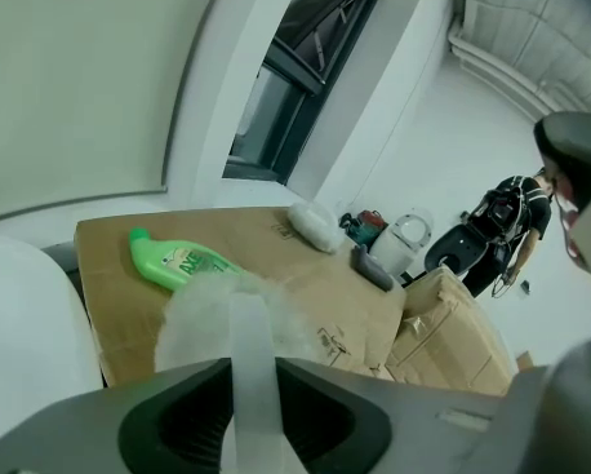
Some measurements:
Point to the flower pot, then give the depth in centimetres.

I don't see the flower pot anywhere in the frame.

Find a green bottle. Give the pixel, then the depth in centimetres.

<177, 258>, 22.3 centimeters

